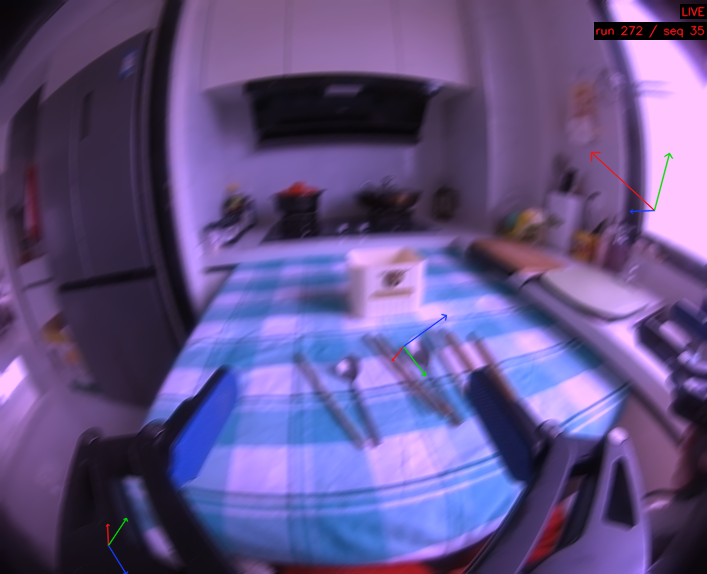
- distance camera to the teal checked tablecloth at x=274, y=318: 621 mm.
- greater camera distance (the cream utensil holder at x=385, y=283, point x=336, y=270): Point x=336, y=270.
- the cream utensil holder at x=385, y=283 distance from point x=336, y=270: 354 mm.
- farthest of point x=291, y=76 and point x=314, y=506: Point x=291, y=76.
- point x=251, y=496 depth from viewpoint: 234 mm.
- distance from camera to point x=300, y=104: 1079 mm.
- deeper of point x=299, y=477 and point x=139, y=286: Point x=139, y=286.
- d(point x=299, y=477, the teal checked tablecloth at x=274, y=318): 406 mm.
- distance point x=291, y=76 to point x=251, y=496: 1326 mm.
